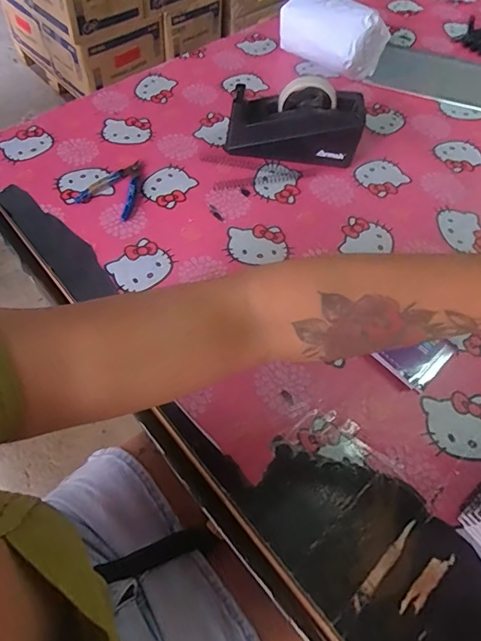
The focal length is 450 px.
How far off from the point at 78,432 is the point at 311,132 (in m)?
1.082

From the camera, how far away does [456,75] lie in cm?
89.6

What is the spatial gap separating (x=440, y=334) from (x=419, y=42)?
93.6cm

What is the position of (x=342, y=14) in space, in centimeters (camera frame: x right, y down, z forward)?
(18.5, -55.4, 76.8)

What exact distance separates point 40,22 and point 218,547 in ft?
7.254

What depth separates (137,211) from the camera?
633 mm

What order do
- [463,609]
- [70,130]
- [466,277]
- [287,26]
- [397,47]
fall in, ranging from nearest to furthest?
1. [466,277]
2. [463,609]
3. [70,130]
4. [287,26]
5. [397,47]

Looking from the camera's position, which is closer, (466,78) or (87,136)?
(87,136)

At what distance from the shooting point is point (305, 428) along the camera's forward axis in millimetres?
505

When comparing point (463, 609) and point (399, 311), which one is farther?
point (463, 609)

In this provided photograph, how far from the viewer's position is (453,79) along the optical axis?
0.888 m

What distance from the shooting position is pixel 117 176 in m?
0.662

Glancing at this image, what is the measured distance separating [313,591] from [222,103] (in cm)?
73.6

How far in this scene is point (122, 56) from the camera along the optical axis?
192.9 cm

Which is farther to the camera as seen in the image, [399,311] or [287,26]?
[287,26]

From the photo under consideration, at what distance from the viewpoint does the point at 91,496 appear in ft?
1.954

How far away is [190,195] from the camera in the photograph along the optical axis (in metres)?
0.662

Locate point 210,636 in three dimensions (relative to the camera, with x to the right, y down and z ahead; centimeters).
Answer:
(-3.6, 34.6, 55.1)

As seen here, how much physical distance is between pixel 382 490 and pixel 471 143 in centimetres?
61.9

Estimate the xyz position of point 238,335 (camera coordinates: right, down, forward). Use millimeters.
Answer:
(-2, 8, 291)

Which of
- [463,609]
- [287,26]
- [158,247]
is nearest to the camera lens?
[463,609]

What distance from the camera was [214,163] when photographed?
0.701 m

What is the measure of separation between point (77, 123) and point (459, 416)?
697mm
